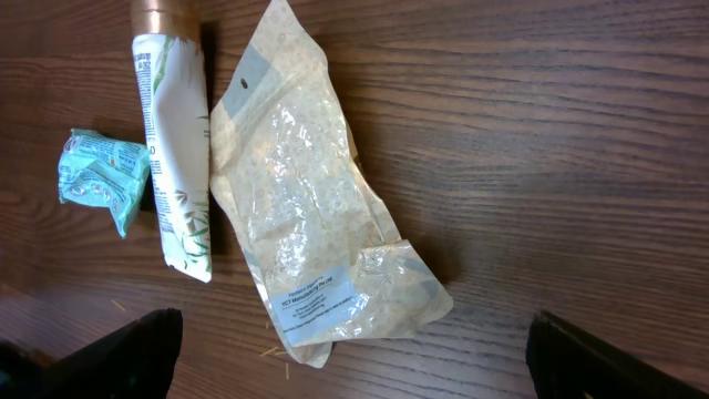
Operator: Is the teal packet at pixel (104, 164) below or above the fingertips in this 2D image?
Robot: above
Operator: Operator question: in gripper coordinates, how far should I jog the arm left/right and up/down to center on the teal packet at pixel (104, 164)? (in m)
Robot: left 0.226 m, down 0.036 m
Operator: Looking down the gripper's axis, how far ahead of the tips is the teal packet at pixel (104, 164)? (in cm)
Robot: 23.4 cm
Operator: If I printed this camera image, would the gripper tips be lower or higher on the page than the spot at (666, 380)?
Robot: higher
